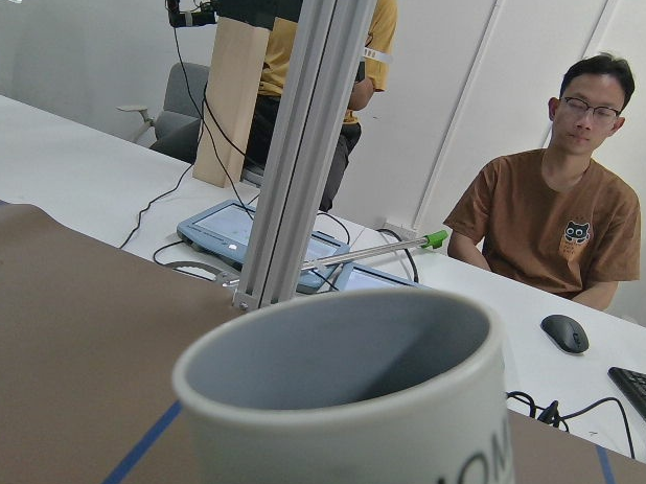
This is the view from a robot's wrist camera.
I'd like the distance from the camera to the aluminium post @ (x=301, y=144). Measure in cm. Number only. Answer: 48.7
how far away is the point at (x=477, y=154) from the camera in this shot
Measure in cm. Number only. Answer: 228.8
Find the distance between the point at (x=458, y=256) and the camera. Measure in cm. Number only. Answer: 147.3
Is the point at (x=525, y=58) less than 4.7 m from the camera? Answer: Yes.
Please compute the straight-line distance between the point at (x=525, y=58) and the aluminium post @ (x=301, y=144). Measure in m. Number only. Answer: 1.987
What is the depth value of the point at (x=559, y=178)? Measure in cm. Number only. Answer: 140.6
